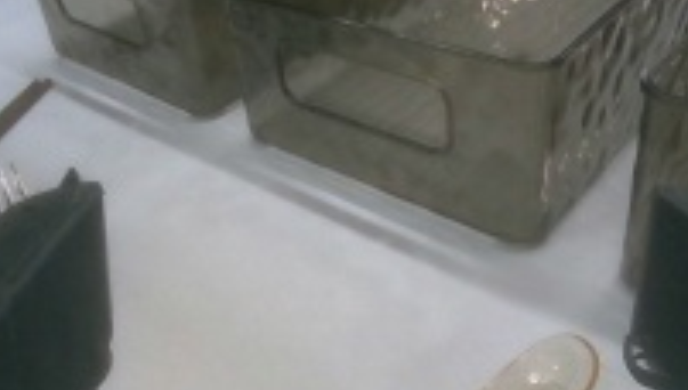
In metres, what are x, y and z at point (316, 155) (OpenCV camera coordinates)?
(-0.013, -0.017, 0.327)

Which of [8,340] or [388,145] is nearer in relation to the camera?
[8,340]

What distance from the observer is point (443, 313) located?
0.256 meters

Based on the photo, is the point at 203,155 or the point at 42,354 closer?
the point at 42,354

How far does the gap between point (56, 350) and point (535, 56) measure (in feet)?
1.138

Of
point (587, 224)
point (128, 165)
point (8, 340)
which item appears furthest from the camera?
point (128, 165)

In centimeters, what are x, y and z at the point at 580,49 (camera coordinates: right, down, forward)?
(7.5, -4.7, 24.2)

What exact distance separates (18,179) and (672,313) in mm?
322

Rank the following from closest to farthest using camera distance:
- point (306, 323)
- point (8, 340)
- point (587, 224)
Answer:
point (8, 340) < point (306, 323) < point (587, 224)

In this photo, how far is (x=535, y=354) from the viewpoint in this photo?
23.7 centimetres

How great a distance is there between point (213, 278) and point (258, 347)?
0.134 feet

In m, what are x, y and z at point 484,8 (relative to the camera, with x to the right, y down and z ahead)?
(0.082, -0.110, 0.441)

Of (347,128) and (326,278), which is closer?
(326,278)

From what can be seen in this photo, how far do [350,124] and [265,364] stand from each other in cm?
10.4

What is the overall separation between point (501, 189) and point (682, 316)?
0.180 meters

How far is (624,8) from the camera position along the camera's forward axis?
0.261 m

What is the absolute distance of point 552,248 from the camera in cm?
27.8

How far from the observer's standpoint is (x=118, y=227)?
12.22 inches

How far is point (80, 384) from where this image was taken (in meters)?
0.089

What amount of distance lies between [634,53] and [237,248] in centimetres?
16.9

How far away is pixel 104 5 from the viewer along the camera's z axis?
376 millimetres

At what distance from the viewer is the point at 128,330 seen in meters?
0.263

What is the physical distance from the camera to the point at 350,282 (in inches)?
10.71
